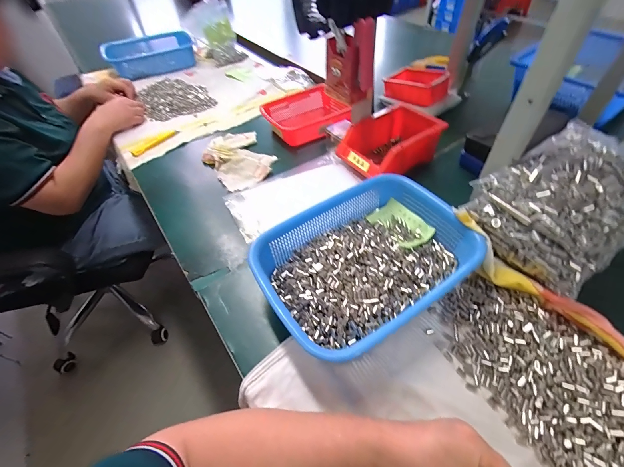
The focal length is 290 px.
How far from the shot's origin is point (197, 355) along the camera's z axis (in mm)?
1184

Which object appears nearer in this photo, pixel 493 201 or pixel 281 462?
pixel 281 462

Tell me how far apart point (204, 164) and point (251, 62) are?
0.591 meters

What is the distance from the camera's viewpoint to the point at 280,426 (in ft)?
0.915

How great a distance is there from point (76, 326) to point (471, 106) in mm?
1580

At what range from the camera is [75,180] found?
71.4 centimetres

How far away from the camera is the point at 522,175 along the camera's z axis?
1.238ft

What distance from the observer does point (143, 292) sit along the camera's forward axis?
126.3 centimetres

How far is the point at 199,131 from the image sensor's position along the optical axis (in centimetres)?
74.6

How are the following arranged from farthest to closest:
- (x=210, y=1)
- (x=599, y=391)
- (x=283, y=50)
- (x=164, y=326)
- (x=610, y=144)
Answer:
(x=283, y=50) → (x=164, y=326) → (x=210, y=1) → (x=610, y=144) → (x=599, y=391)

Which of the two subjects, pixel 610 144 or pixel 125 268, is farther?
pixel 125 268

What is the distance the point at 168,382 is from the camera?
3.738 ft

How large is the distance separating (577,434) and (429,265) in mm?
229

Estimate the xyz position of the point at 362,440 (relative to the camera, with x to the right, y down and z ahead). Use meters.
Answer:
(0.046, 0.184, 0.262)

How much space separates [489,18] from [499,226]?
600 mm

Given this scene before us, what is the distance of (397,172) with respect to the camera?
0.549 m

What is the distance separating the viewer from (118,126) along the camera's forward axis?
779mm

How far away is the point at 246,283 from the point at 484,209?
0.349m

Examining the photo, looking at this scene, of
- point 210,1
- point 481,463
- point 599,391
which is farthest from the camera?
point 210,1

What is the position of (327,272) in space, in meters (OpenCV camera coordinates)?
(0.022, 0.053, 0.399)

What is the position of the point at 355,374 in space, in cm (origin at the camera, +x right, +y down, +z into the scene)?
(5.2, 16.8, 34.9)

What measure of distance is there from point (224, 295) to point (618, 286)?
0.880 meters

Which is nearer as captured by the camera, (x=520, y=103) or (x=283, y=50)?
(x=520, y=103)
